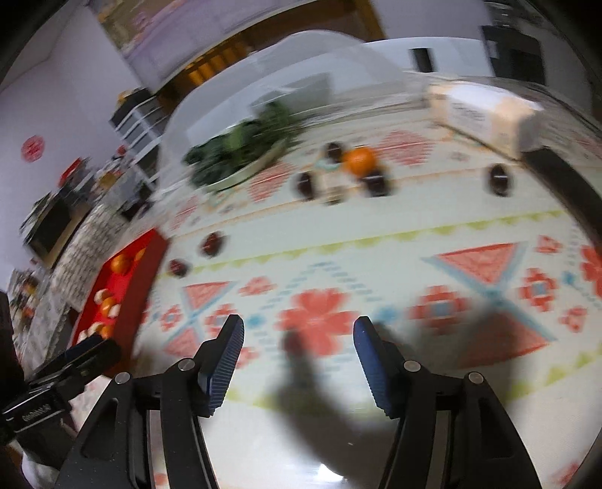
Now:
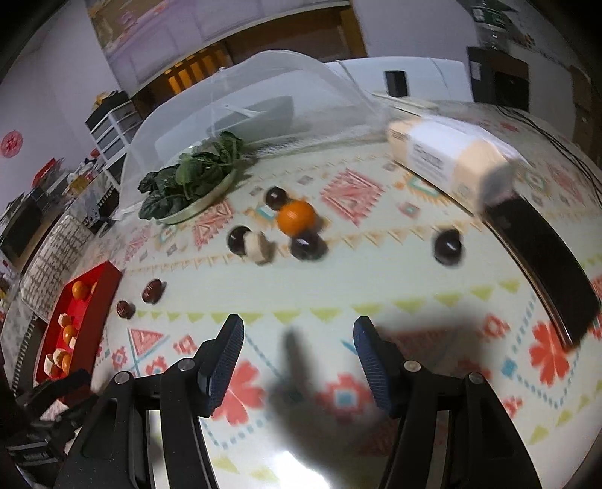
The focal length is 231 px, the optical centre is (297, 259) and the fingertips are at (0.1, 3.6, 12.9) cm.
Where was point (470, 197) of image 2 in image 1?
[509, 142]
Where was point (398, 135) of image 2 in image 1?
[437, 96]
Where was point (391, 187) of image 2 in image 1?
[438, 141]
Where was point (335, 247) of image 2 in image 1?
[400, 185]
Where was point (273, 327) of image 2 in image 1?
[354, 253]
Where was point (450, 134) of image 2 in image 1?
[484, 92]
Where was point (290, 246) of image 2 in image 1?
[357, 187]
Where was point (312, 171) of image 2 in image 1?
[362, 133]
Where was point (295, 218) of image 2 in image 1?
[362, 161]
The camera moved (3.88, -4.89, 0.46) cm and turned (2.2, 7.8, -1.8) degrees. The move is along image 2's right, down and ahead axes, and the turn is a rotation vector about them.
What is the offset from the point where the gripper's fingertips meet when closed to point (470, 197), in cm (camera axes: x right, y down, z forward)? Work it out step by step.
In image 1: (509, 142)
Lens distortion: too large to triangulate
Estimated depth ≈ 16.2 cm
Right of the camera ≈ 15.8 cm
Down from the camera ≈ -5.7 cm
From the fingertips = (right, down, depth) - fingertips = (15.8, -5.7, 16.2) - (0.1, 3.6, 12.9) = (15.7, -9.3, 3.3) cm
Is that point where the fingertips would close? no
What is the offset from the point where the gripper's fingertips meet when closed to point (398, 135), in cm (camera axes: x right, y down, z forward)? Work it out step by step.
In image 1: (437, 96)
Lens distortion: too large to triangulate
Estimated depth ≈ 22.2 cm
Right of the camera ≈ 11.7 cm
Down from the camera ≈ -14.4 cm
From the fingertips = (right, down, depth) - fingertips = (11.7, -14.4, 22.2) - (0.1, 3.6, 12.9) = (11.6, -18.0, 9.3) cm
Is that point where the fingertips would close? no
